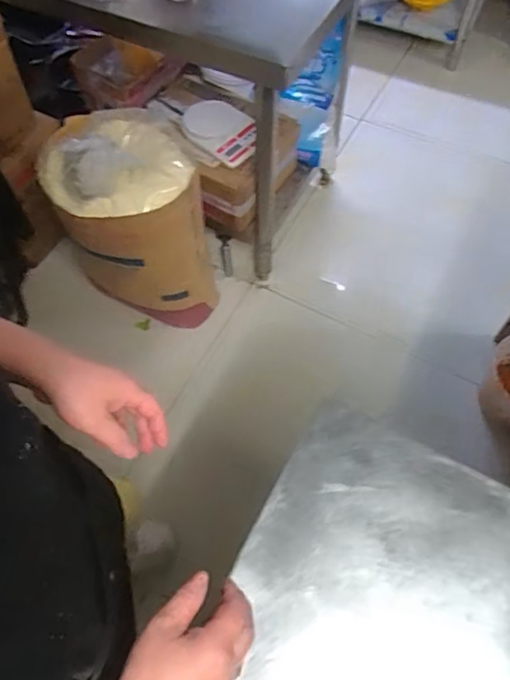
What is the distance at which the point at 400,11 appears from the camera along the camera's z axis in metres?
1.998

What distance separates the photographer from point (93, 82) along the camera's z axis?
141.4 centimetres

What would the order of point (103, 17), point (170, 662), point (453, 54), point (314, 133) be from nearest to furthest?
point (170, 662), point (103, 17), point (314, 133), point (453, 54)

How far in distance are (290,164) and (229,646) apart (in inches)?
48.52

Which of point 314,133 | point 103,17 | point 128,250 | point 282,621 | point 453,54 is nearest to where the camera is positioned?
point 282,621

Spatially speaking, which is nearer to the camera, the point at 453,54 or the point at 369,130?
the point at 369,130

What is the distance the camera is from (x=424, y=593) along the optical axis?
0.536m

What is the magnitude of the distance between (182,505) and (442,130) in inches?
59.71

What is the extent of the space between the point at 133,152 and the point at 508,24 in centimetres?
187.2

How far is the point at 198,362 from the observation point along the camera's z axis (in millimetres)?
1585

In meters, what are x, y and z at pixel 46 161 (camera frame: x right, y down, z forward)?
(-0.452, -0.388, 1.157)

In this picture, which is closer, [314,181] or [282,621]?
[282,621]

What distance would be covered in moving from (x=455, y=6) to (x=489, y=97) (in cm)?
38.1

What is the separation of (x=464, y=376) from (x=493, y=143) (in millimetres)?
949

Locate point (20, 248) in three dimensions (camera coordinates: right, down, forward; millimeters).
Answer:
(-587, -234, 1358)

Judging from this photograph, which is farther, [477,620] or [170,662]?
[477,620]

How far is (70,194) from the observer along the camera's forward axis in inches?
46.69

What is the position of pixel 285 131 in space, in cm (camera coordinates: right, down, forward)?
(7.8, -54.8, 139.6)

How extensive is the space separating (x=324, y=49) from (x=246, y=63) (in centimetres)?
51.5

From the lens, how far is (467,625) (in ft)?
1.730

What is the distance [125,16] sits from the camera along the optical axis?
39.49 inches

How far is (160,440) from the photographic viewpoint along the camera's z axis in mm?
541

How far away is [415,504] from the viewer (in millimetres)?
568
